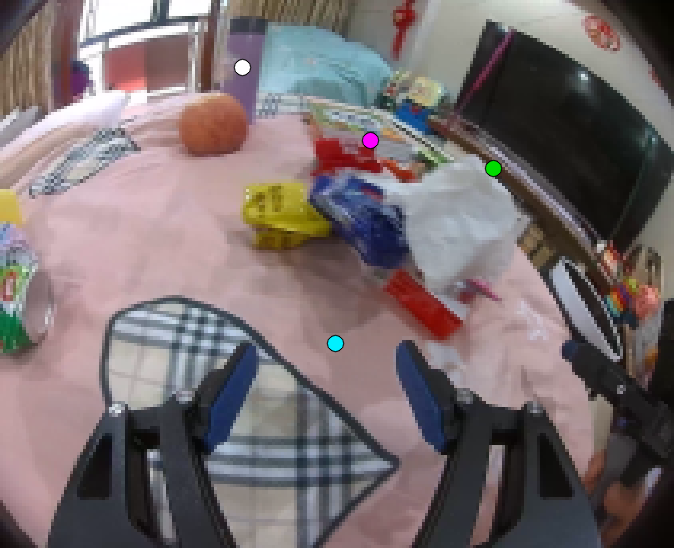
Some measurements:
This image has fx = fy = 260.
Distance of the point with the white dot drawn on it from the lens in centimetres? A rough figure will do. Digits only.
28

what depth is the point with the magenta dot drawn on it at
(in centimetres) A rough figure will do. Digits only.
36

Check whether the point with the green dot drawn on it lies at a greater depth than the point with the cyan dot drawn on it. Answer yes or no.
Yes

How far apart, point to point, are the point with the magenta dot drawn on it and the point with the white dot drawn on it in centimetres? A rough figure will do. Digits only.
23

